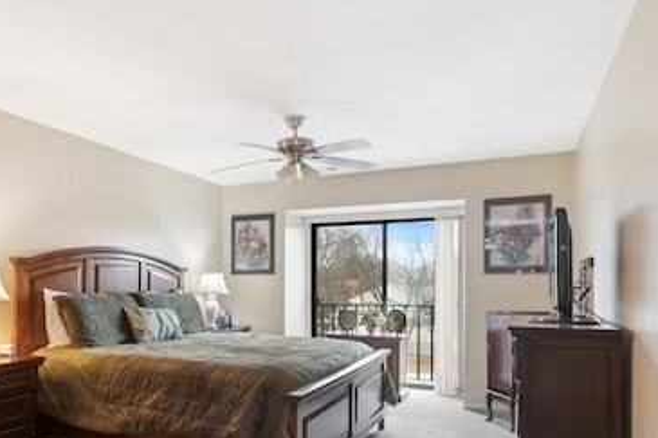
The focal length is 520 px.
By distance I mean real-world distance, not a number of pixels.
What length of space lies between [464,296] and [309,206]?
6.68 feet

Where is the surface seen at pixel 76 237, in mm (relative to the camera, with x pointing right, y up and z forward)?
(-2256, -153, 4407)

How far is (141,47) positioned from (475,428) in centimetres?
413

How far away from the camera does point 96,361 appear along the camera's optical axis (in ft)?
10.8

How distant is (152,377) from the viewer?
311 cm

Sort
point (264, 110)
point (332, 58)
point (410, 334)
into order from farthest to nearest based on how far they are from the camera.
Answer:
1. point (410, 334)
2. point (264, 110)
3. point (332, 58)

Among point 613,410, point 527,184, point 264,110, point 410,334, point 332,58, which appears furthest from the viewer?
point 410,334

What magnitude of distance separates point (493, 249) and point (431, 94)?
2436 millimetres

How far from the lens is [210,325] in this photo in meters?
5.51

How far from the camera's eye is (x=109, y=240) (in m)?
4.81

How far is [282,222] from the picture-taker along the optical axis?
6.58m

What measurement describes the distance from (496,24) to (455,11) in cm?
28

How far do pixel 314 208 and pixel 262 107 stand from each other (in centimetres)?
259

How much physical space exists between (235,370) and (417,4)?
213 centimetres

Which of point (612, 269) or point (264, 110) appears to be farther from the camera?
point (264, 110)

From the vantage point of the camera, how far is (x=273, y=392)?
2.86 metres

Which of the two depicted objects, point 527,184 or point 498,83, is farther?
point 527,184

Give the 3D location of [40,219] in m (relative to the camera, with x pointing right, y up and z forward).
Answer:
(-2.39, 0.01, 4.06)

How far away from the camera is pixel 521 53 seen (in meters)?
3.33

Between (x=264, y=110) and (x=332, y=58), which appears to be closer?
(x=332, y=58)

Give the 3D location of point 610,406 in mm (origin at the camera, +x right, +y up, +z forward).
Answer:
(1267, -875, 2576)

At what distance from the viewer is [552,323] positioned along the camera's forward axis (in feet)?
9.57

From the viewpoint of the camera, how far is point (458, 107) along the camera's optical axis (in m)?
4.19
